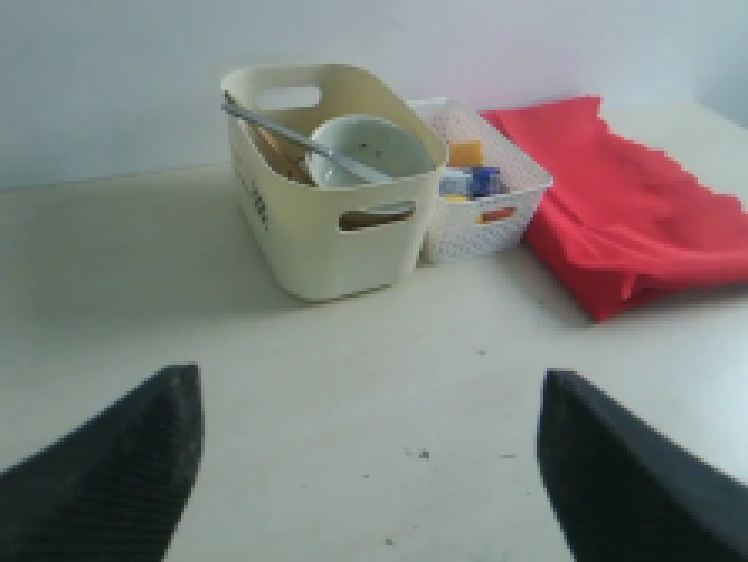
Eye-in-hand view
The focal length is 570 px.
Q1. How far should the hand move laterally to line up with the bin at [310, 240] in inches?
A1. left: 2.2 inches

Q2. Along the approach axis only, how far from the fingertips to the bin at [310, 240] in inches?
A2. approx. 14.7 inches

